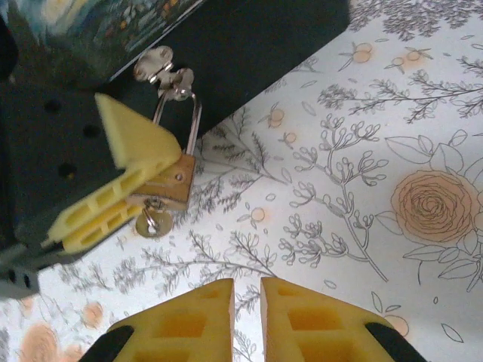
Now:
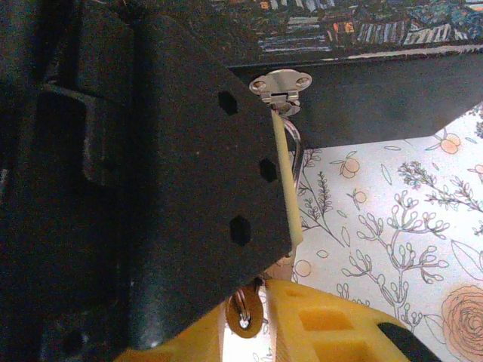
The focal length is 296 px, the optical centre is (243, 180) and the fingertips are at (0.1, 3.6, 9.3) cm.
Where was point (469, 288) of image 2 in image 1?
[414, 175]
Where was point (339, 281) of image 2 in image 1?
[290, 214]
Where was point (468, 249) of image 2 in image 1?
[404, 139]
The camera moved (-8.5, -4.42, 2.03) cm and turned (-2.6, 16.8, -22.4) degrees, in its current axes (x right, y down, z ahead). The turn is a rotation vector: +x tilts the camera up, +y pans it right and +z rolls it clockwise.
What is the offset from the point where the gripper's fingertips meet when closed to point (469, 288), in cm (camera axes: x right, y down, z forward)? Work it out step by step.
In image 1: (414, 175)
Lens distortion: small
With the camera's turn undone = (414, 175) rotated by (2.6, -16.8, 22.4) degrees = (307, 206)
Parallax in x = 307 - 469 = -162 px
Pixels from centre = 307 - 243 = 64 px
Depth = (focal length · move right - pixels from centre · move ahead) / parallax = (296 · (-8.5) - 64 · 2.03) / (-162) = (-2516 - 129.92) / (-162) = -2645.92 / (-162) = 16.3 cm
Right of the camera ≈ 12.6 cm
Down from the camera ≈ 6.1 cm
Offset = (right, down, depth) - fingertips = (12.6, 6.1, 16.3) - (0.1, 3.6, 9.3) = (12.5, 2.5, 7.0) cm
If I closed now, would that point be between the fingertips? no
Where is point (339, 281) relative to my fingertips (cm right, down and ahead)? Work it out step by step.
In image 1: (290, 214)
Lens distortion: small
With the camera's turn undone = (290, 214) rotated by (2.6, -16.8, 22.4) degrees = (191, 199)
Parallax in x = 191 - 339 = -148 px
Pixels from centre = 191 - 243 = -52 px
Depth = (focal length · move right - pixels from centre · move ahead) / parallax = (296 · (-8.5) - (-52) · 2.03) / (-148) = (-2516 - (-105.56)) / (-148) = -2410.44 / (-148) = 16.3 cm
Right of the camera = (x - centre x) · depth / focal length = (339 - 243) · 16.3 / 296 = 5.3 cm
Down from the camera = (y - centre y) · depth / focal length = (281 - 180) · 16.3 / 296 = 5.6 cm
Offset = (right, down, depth) - fingertips = (5.3, 5.6, 16.3) - (0.1, 3.6, 9.3) = (5.2, 2.0, 7.0) cm
If I closed now, would that point be between the fingertips? no
